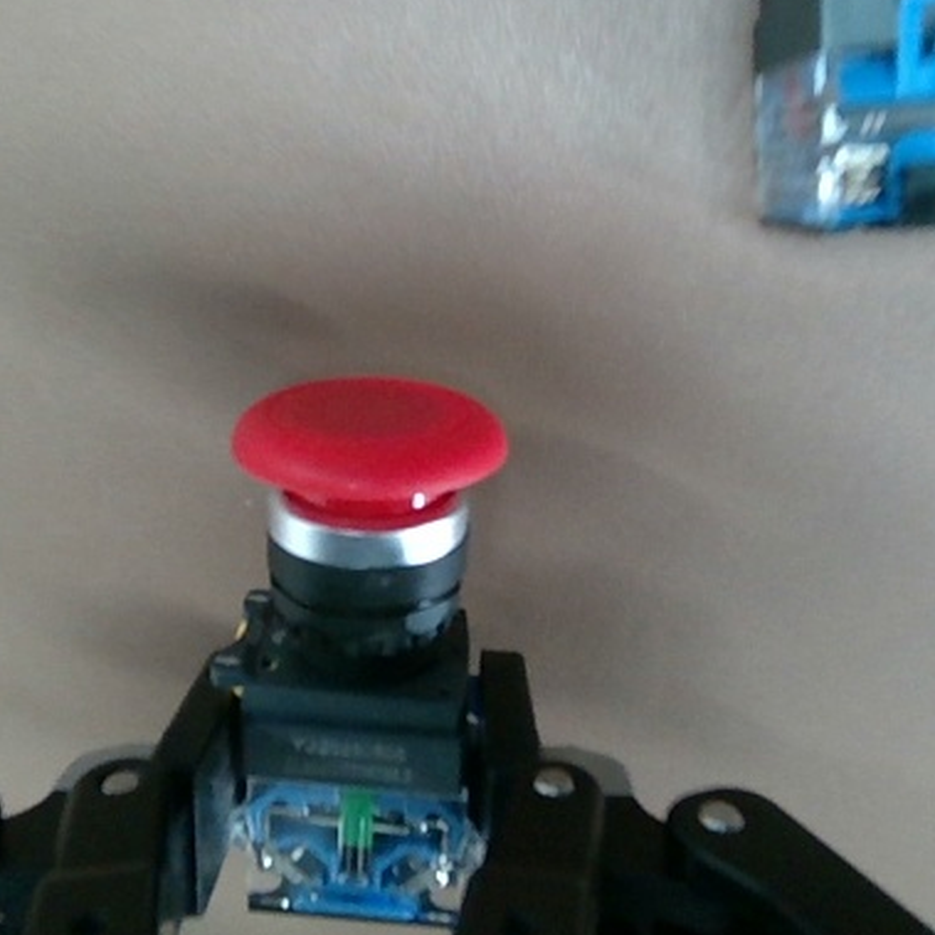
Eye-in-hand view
The estimated width of the red button is 1.5 inches.
From where the picture was taken, the red button is about 5.0 inches away.
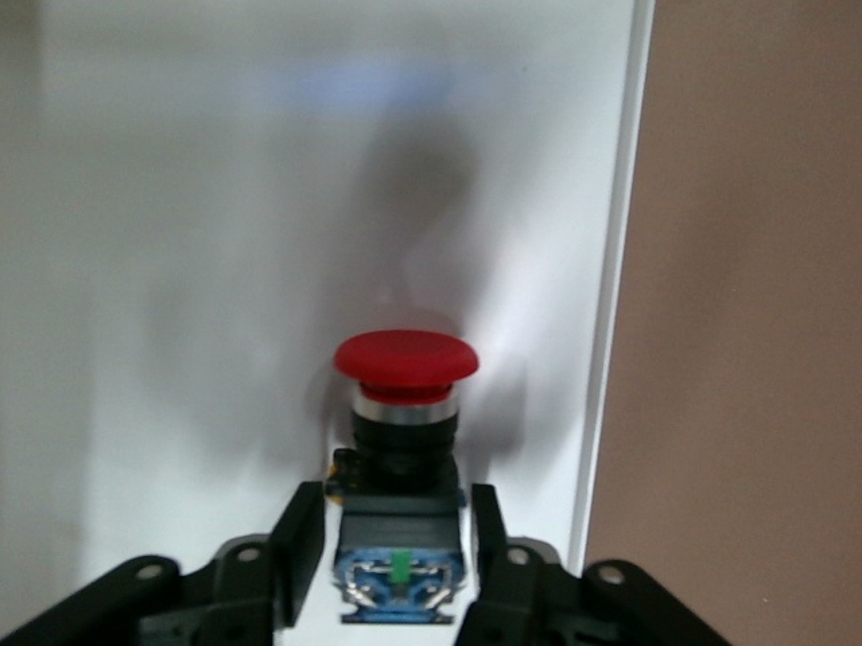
The estimated width of the red cap is 1.4 inches.
From where the picture was taken, the red cap is about 5.1 inches away.
